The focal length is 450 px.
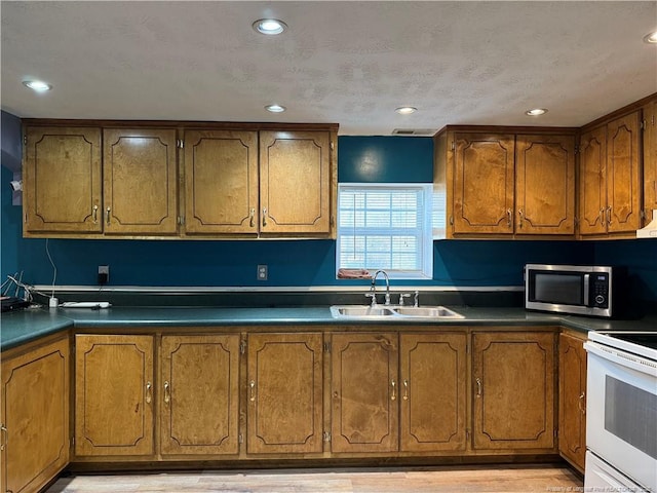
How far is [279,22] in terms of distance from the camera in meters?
1.62

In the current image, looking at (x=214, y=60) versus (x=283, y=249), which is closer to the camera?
(x=214, y=60)

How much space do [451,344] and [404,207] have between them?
3.87 feet

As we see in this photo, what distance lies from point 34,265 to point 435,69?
294 centimetres

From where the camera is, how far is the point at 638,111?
8.27 ft

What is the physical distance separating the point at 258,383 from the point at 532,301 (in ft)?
6.05

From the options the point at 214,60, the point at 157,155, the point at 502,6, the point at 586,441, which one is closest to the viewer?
the point at 502,6

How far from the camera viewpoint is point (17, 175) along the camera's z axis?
10.1 feet

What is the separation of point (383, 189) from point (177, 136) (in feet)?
4.95

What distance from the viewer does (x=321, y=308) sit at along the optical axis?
309 cm

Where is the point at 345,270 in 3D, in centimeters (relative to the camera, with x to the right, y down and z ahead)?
(13, 18, 338)

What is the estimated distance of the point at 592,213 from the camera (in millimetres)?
2914

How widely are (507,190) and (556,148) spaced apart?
445 millimetres

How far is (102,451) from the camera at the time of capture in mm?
2586

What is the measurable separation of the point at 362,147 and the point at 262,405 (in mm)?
1899

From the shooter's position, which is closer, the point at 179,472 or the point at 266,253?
the point at 179,472

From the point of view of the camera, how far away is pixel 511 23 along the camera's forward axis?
63.6 inches

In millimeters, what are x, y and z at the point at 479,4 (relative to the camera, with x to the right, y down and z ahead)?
(500, -798, 1495)

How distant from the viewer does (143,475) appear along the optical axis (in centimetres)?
263

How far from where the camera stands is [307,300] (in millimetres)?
3256

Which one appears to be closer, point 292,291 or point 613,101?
point 613,101

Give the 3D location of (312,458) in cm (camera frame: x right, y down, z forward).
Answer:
(-9, 125, 268)

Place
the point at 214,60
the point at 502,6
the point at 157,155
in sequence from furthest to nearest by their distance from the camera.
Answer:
1. the point at 157,155
2. the point at 214,60
3. the point at 502,6
